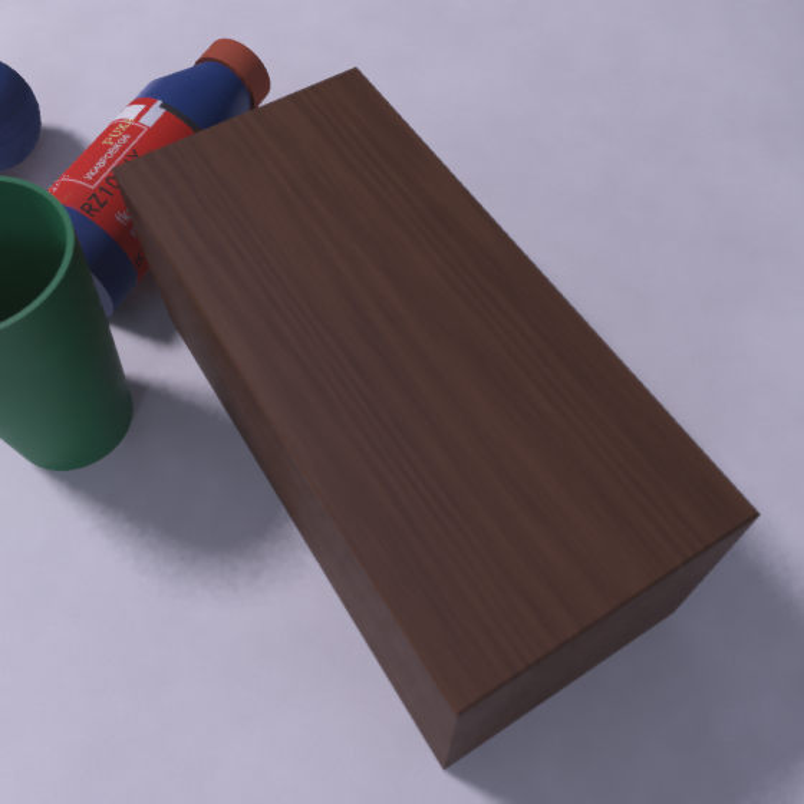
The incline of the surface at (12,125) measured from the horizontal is 76 deg.
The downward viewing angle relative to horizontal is 60 deg.
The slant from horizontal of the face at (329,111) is 0 deg.
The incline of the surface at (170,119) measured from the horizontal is 21 deg.
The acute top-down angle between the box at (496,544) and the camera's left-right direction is 58 deg.
